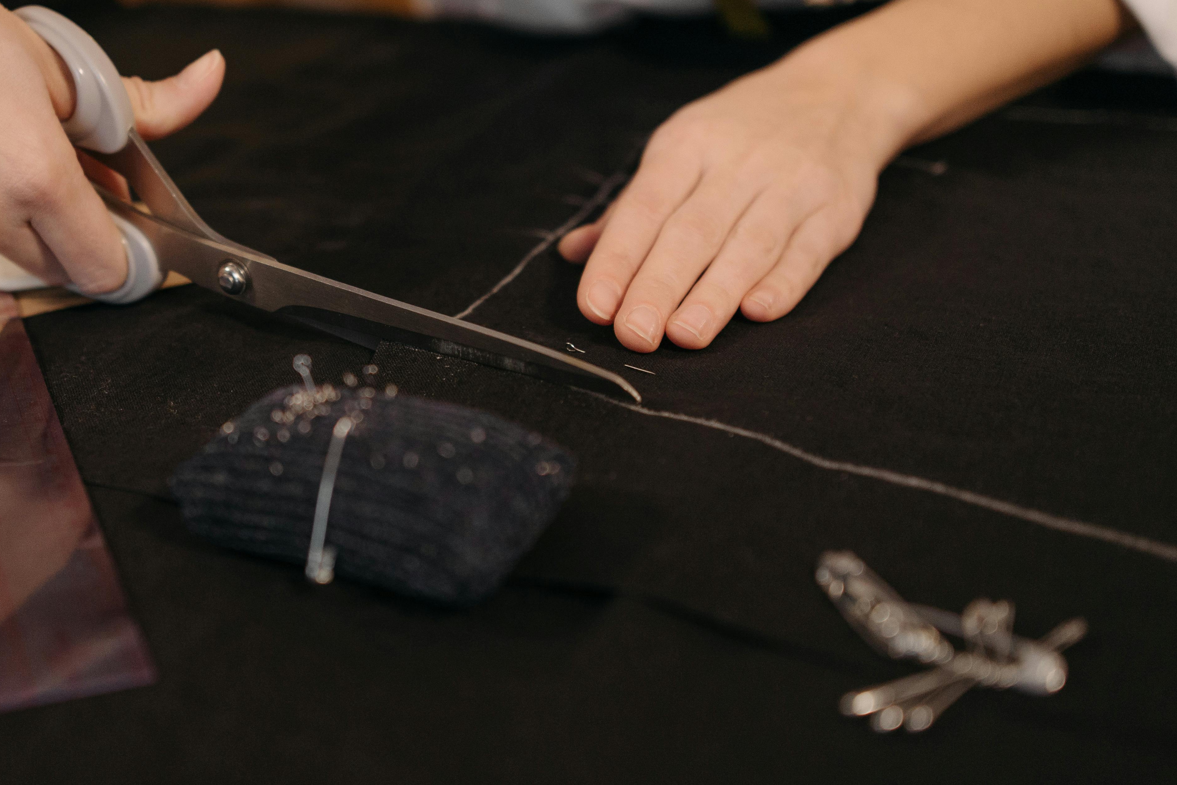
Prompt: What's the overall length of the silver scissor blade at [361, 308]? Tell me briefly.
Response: 17.3cm, roughly.

